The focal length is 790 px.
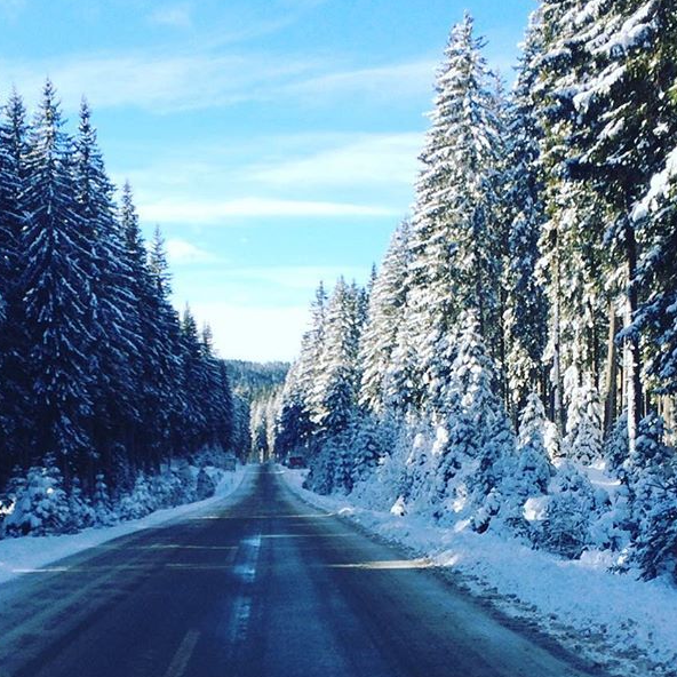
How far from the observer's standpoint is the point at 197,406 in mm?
73350

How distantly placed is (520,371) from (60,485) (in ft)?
94.1

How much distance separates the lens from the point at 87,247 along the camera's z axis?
107ft

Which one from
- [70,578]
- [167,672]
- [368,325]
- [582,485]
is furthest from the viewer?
[368,325]

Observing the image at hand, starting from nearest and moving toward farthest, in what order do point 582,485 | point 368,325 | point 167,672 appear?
point 167,672 → point 582,485 → point 368,325

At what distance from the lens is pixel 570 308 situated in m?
37.8

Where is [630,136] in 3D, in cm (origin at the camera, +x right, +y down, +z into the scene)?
(610, -421, 1653)

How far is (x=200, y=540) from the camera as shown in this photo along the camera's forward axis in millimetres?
21061

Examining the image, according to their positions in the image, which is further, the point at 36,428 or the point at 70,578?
the point at 36,428

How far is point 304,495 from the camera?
53.4 metres

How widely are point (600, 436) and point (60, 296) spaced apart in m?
22.8

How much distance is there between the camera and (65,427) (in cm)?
2874

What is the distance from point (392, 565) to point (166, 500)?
34309 mm

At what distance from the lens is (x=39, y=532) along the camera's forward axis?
897 inches

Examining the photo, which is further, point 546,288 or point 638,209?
point 546,288

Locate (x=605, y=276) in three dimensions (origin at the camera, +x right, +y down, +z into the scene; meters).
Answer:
(9.10, -2.12, 26.84)

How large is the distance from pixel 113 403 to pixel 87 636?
28.3 metres

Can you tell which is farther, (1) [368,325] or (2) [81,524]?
(1) [368,325]

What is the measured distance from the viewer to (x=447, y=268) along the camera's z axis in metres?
35.5

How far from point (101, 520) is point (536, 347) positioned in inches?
972

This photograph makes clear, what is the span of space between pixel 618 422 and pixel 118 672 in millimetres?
27145

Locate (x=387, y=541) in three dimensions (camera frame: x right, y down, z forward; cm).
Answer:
(126, 526, 2021)

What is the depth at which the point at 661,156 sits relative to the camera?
1623cm
